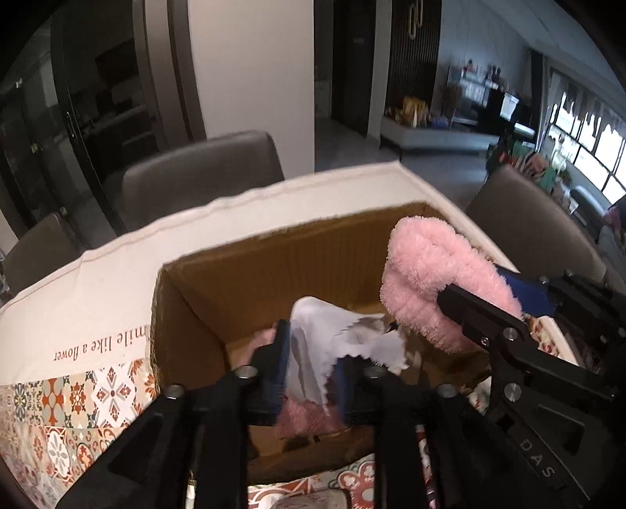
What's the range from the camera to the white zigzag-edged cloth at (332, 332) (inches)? The white zigzag-edged cloth at (332, 332) sits about 4.3 inches away.
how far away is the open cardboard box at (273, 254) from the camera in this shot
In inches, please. The depth is 7.0 inches.
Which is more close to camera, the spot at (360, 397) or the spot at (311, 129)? The spot at (360, 397) is the nearer one.
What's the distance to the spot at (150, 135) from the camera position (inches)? Estimated at 82.4 inches.
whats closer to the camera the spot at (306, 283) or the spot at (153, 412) the spot at (153, 412)
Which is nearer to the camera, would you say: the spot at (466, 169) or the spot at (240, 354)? The spot at (240, 354) is the nearer one.
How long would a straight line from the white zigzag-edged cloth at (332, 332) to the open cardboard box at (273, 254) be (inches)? Estimated: 3.5 inches.
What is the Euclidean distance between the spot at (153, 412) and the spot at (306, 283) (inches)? Looks like 6.9 inches.
